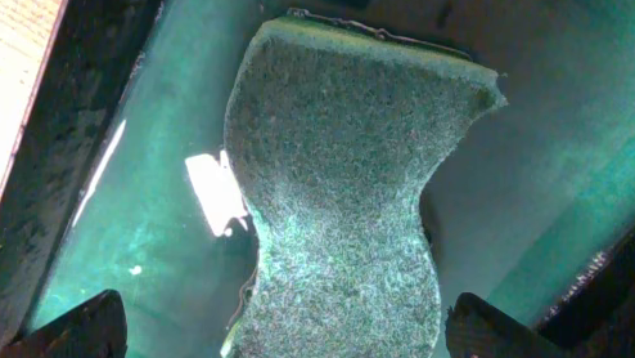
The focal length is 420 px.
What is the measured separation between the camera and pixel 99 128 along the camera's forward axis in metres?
0.136

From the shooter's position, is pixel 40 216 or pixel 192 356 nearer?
pixel 40 216

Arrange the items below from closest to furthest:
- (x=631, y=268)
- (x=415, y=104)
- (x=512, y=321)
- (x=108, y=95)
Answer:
(x=512, y=321)
(x=415, y=104)
(x=108, y=95)
(x=631, y=268)

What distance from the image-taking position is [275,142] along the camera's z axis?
105 mm

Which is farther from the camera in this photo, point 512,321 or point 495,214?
point 495,214

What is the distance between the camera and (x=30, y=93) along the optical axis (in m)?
0.133

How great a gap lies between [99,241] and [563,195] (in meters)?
0.168

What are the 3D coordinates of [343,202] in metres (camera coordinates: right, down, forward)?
(0.007, 0.006, 0.110)

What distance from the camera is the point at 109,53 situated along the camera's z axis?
0.123m

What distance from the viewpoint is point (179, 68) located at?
0.132 metres

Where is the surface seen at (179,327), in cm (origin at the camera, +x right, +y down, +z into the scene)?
(-5.7, 6.1, 16.8)

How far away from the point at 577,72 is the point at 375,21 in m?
0.065

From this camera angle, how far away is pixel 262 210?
0.113 meters

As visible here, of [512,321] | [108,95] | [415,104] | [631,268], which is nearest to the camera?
[512,321]

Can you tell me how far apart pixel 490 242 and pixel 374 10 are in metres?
0.090

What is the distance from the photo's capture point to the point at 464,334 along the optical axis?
0.092 metres

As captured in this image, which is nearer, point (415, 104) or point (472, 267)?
point (415, 104)

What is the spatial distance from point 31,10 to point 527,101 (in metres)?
0.161

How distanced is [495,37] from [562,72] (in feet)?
0.079

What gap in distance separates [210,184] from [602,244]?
5.53 inches

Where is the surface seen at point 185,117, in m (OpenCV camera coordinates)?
(-0.045, -0.021, 0.137)

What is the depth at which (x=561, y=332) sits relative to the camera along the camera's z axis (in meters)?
0.165

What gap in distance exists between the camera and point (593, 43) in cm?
13.0
